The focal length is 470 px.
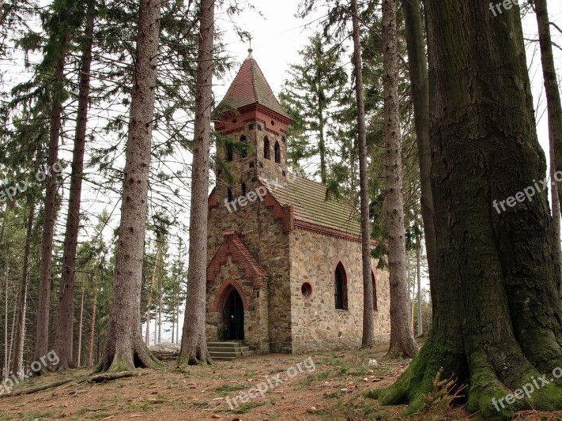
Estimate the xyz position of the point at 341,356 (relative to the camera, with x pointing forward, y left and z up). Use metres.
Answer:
(12.68, -1.64, -3.99)

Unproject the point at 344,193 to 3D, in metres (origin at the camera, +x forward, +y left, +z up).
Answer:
(17.78, -2.42, 0.64)

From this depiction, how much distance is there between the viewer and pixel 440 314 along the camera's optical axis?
160 inches

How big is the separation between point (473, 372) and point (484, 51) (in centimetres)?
265

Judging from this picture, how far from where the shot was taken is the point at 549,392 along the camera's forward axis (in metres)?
3.19

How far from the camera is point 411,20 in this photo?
8.05m

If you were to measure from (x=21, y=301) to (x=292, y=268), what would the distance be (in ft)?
37.6

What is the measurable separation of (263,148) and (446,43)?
1559cm

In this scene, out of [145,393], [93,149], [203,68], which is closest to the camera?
[145,393]

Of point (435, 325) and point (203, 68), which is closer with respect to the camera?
point (435, 325)

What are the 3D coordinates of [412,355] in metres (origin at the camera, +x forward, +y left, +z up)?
(10.35, -2.93, -3.25)

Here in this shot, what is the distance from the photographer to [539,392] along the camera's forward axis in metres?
3.21

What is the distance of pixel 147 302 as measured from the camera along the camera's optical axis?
124 feet

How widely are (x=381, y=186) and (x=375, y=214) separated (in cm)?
336

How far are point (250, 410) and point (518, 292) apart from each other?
10.3ft

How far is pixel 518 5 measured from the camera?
4.30 m

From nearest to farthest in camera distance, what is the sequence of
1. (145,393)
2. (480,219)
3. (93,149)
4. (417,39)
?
1. (480,219)
2. (145,393)
3. (417,39)
4. (93,149)

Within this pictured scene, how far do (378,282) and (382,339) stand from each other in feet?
8.55

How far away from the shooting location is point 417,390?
3.91 meters

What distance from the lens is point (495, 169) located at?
148 inches

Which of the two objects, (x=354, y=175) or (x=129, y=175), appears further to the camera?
(x=354, y=175)

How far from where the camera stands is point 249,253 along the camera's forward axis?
18.2 meters

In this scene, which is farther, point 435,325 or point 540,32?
point 540,32
